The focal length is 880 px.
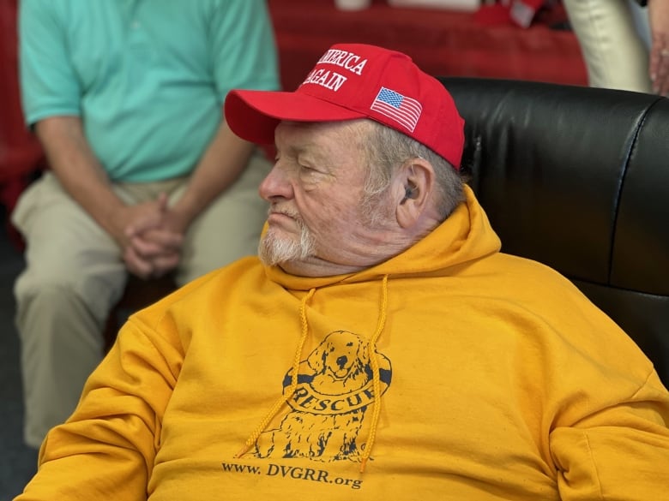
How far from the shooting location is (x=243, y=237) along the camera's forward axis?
2.10 metres

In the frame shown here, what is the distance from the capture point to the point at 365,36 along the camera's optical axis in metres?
2.64

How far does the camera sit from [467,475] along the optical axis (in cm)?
115

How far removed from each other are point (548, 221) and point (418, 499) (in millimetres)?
532

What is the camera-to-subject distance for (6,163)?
329 centimetres

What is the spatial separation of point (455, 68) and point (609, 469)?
1.62m

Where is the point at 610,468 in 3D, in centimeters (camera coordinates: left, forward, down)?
(-34, 109, 27)

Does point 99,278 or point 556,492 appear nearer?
point 556,492

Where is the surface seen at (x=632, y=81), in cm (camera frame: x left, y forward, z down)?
(-59, 173, -33)

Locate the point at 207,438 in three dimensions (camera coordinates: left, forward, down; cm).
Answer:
(18, 126, 27)

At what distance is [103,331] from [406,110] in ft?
3.68

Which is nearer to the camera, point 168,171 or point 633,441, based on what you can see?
point 633,441

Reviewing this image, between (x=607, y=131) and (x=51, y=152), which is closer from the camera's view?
(x=607, y=131)

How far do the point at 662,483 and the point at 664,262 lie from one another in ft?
1.22

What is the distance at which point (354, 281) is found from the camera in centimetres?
133

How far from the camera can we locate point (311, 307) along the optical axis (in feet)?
4.34

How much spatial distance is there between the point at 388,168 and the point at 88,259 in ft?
3.24

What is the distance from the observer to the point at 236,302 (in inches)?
54.9

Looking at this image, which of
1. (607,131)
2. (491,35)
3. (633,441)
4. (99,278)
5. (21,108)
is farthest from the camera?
(21,108)

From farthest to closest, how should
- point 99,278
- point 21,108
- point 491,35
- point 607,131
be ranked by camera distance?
point 21,108 > point 491,35 > point 99,278 > point 607,131

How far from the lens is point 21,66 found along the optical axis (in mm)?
2213

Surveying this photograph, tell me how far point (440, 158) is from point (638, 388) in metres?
0.44

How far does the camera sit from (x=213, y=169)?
2117 millimetres
